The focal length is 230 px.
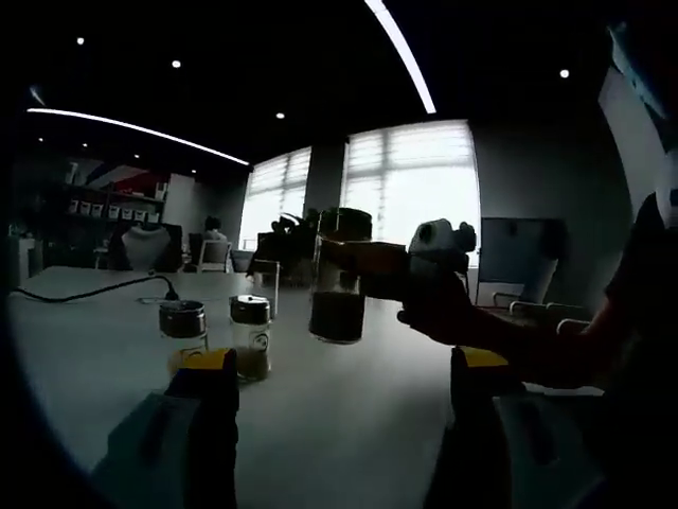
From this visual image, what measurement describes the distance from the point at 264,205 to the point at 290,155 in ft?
3.269

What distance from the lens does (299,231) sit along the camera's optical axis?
3.312 feet

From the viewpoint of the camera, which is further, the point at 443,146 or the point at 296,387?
the point at 443,146

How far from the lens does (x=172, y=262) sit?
2.898 feet

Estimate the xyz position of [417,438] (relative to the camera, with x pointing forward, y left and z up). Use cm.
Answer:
(12.4, -5.6, -14.5)

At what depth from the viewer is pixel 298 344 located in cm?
32.4

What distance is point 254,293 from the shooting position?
16.94 inches

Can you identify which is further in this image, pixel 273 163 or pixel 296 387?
pixel 273 163

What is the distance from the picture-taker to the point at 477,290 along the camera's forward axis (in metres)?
1.704

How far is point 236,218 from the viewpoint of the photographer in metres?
4.076

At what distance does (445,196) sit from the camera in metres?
2.212

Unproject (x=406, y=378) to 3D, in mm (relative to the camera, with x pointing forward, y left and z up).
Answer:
(233, -72, -150)

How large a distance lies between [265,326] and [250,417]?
97mm

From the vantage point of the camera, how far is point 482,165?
6.457 feet

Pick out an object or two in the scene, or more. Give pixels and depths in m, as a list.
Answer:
- white desk [339,423]: 0.147 m

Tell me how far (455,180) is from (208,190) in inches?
202.33

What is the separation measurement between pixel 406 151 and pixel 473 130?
89.1 centimetres
